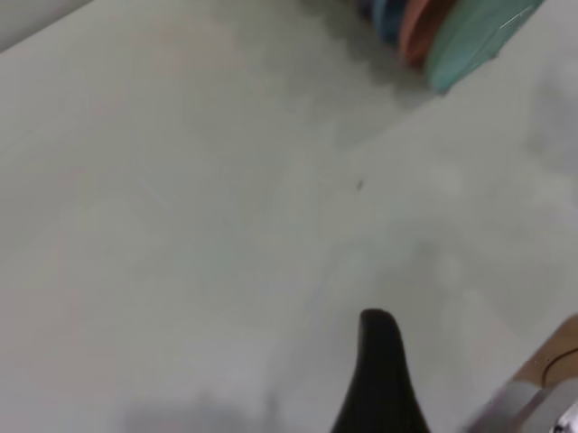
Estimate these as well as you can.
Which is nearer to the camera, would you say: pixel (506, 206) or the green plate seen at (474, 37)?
the green plate seen at (474, 37)
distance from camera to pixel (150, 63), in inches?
22.2 in
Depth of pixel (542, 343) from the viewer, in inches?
21.5 in
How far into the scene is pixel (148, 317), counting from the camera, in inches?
19.4 in
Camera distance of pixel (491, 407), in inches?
20.5 in
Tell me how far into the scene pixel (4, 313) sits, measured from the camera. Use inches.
18.7 in
